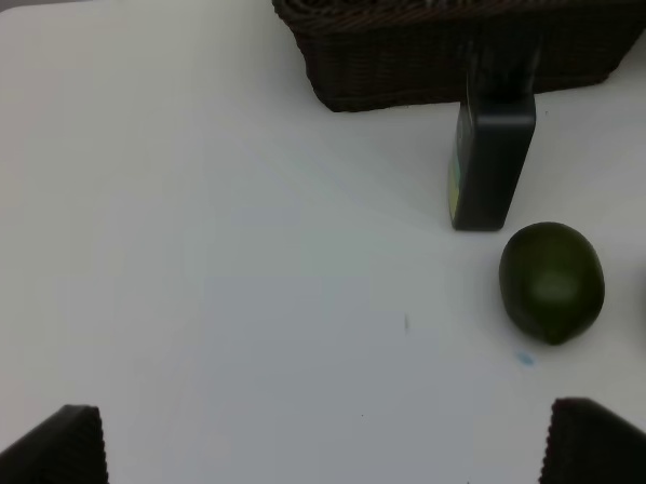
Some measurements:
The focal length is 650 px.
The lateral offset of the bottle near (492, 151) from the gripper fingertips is 11 centimeters to the right.
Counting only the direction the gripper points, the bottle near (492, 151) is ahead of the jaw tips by 27 centimeters.
